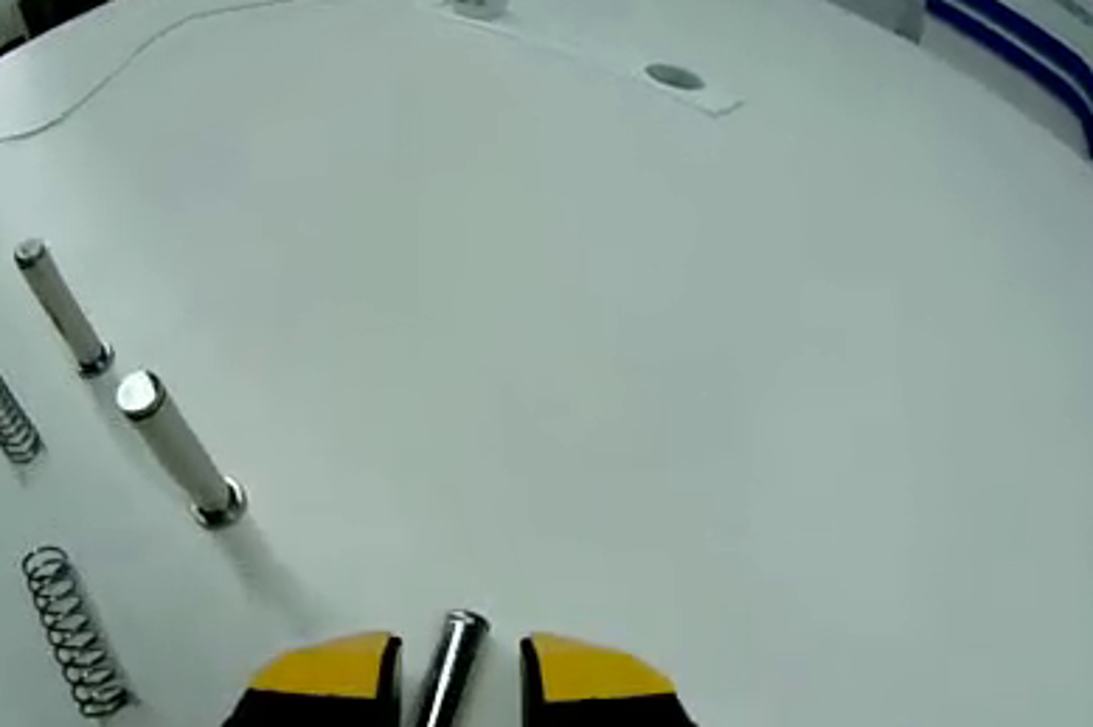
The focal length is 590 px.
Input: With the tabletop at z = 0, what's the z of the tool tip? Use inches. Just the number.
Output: 0.7
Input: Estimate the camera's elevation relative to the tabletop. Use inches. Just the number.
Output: 6.1
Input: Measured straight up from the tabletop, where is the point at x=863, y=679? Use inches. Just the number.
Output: 0.0
